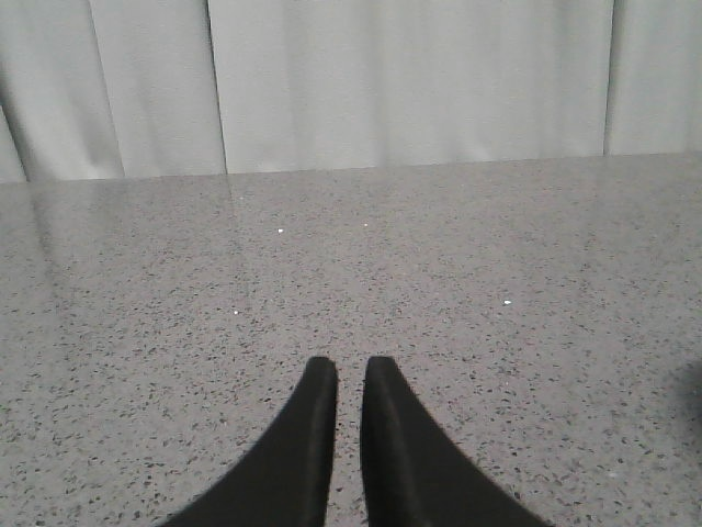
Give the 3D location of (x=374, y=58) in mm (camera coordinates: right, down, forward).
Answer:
(25, -201, 598)

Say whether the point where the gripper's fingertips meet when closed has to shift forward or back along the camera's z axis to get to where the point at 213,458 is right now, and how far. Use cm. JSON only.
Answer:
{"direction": "forward", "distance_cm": 10.6}

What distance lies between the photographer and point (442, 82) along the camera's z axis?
2.015 ft

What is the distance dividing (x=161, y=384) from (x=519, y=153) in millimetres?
499

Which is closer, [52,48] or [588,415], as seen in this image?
[588,415]

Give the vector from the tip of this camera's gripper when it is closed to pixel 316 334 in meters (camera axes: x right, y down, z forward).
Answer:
(-0.019, 0.019, 0.187)

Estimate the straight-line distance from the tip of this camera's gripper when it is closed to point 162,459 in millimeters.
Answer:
143

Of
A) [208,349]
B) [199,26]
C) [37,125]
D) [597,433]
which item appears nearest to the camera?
[597,433]

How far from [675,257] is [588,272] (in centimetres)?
6.8

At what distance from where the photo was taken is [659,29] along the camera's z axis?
578 millimetres

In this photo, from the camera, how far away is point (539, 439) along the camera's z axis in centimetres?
22.3

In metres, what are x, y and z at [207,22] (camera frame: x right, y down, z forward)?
(-0.151, -0.230, 0.571)

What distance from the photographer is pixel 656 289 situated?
332mm

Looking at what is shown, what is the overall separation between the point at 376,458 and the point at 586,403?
187 mm

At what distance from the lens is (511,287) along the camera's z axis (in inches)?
13.54

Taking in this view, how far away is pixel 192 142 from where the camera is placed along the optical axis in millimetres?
619

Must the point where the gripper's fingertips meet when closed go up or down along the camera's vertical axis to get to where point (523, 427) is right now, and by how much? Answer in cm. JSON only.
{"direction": "down", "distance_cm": 4.6}

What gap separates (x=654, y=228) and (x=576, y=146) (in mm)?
237

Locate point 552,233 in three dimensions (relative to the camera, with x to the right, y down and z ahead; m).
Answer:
(0.155, -0.006, 0.420)

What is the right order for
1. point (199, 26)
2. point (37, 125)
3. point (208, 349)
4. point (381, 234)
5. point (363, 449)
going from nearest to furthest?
point (363, 449) < point (208, 349) < point (381, 234) < point (199, 26) < point (37, 125)

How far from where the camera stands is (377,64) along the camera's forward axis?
602mm

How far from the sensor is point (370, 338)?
29.6 centimetres

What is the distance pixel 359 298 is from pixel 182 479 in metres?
0.156

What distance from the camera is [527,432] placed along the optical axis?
228 millimetres

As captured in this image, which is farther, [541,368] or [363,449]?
[541,368]

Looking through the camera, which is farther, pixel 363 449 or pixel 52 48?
pixel 52 48

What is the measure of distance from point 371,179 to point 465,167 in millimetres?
110
